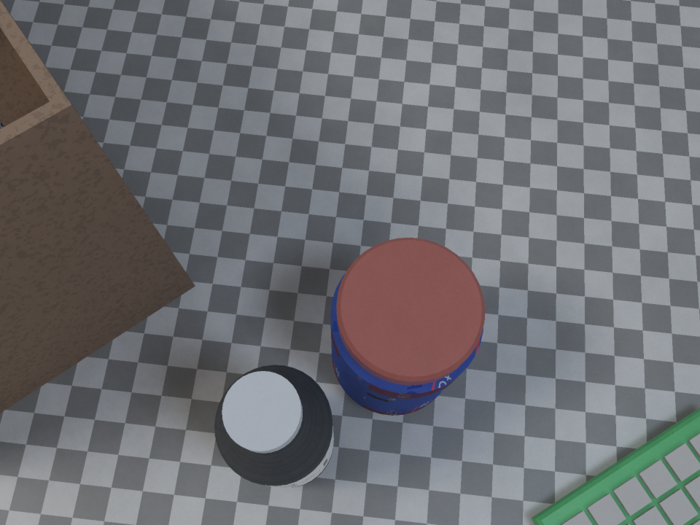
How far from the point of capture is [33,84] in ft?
1.606

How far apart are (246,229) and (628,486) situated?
289 mm

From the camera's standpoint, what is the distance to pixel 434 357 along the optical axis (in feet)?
1.016

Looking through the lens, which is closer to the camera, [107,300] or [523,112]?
[107,300]

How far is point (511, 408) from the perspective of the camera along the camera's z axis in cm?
42.3

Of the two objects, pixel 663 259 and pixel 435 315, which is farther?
pixel 663 259

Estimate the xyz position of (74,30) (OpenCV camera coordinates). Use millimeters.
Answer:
(-209, -177, 509)

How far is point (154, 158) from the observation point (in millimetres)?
475

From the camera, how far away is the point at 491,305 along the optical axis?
1.459 feet

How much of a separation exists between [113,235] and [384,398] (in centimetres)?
16.0

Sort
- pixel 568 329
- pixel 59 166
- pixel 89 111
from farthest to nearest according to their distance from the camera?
1. pixel 89 111
2. pixel 568 329
3. pixel 59 166

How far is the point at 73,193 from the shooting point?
0.280m

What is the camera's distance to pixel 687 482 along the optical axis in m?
0.397

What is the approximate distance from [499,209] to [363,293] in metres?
0.185

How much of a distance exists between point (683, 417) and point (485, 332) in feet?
0.437

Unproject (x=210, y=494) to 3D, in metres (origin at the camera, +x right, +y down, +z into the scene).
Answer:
(-0.084, 0.140, 0.403)

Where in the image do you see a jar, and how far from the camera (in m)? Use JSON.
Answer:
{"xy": [405, 324], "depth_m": 0.315}

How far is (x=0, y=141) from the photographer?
23.2 centimetres
